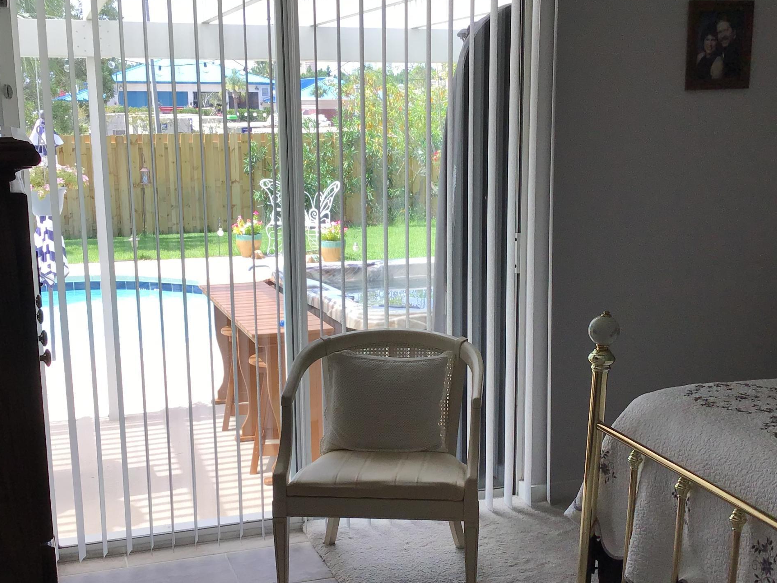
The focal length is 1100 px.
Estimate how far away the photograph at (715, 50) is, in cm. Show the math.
Endpoints: (718, 0), (718, 89)
Real size ≈ 32.9 cm
Size in pixels = 89 - 0 = 89 px
Depth = focal length · real size / size in pixels = 1100 · 32.9 / 89 = 406.6 cm
